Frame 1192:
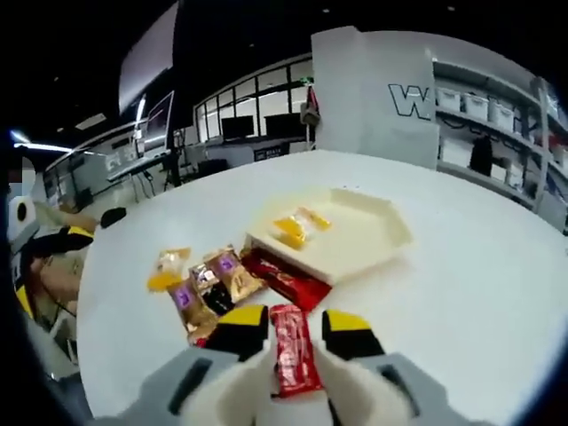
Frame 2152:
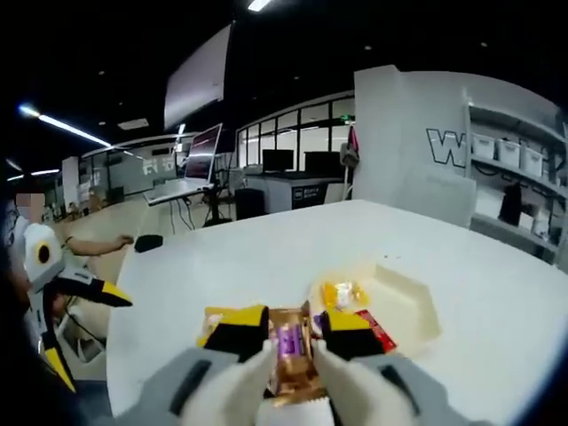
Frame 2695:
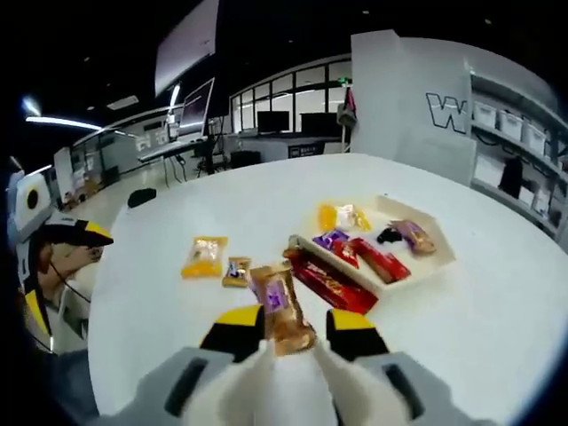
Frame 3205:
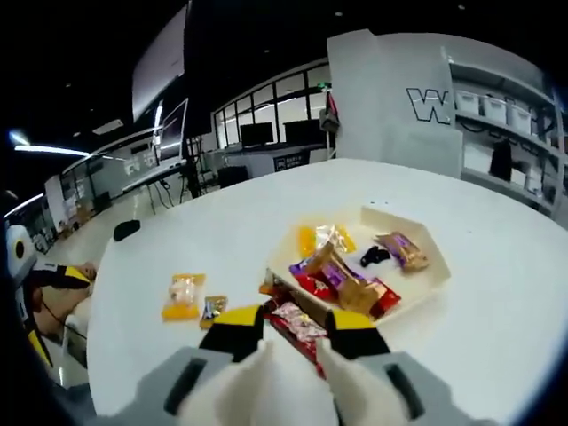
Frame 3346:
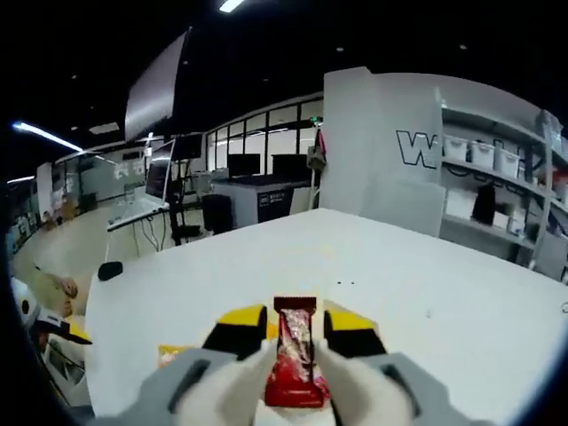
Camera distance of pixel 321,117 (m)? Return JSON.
{"result_m": 3.080}

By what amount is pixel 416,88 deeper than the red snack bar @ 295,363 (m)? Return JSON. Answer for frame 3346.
{"result_m": 1.447}

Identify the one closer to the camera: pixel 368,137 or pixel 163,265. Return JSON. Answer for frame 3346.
{"result": "pixel 163,265"}

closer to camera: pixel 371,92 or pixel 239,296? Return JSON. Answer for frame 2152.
{"result": "pixel 239,296"}

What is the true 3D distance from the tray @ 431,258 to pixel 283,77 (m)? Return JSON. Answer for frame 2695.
{"result_m": 4.914}

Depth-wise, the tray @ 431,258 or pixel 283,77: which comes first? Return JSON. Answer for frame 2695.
{"result": "tray @ 431,258"}

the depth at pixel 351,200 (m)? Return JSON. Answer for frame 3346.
{"result_m": 2.430}

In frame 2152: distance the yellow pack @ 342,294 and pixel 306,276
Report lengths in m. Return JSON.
{"result_m": 0.101}

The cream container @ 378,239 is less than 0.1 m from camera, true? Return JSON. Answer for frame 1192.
{"result": false}

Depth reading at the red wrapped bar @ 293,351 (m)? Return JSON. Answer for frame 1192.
{"result_m": 0.085}

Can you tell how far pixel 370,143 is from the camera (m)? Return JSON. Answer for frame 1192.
{"result_m": 0.923}

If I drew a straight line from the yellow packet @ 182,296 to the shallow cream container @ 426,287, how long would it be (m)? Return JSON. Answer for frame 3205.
{"result_m": 0.269}

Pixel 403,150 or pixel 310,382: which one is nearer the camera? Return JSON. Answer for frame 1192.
{"result": "pixel 310,382"}

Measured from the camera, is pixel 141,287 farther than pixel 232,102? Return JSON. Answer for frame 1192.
{"result": false}

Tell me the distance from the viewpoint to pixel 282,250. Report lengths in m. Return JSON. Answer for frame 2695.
{"result_m": 0.230}

